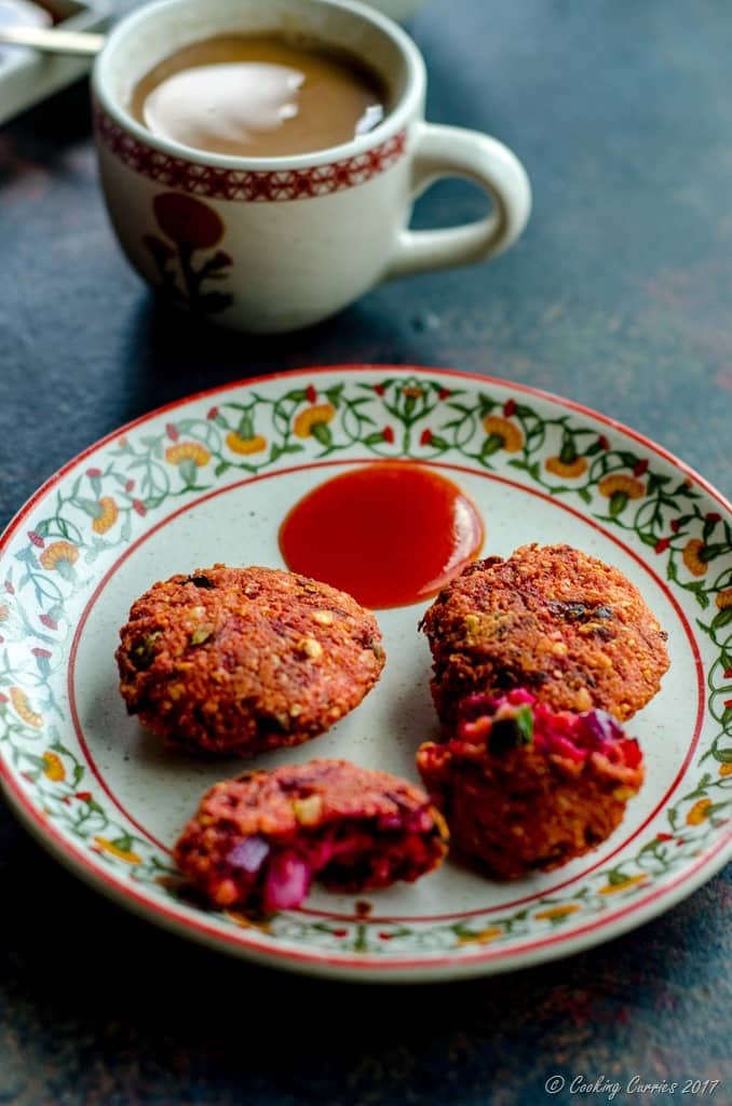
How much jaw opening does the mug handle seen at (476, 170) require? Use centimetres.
3.6
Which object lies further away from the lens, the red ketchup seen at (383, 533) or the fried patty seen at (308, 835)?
red ketchup
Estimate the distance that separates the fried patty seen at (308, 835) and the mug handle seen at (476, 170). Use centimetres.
22.8
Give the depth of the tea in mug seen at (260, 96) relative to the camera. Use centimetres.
55.7
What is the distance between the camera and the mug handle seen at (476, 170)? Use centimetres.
55.3
